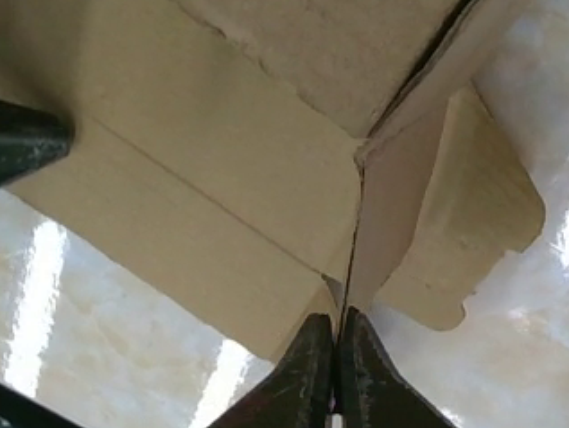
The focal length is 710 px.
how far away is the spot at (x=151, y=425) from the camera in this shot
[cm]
about 31.4 cm
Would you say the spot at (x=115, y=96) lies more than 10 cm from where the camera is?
yes
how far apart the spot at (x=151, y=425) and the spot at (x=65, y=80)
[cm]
about 15.2 cm
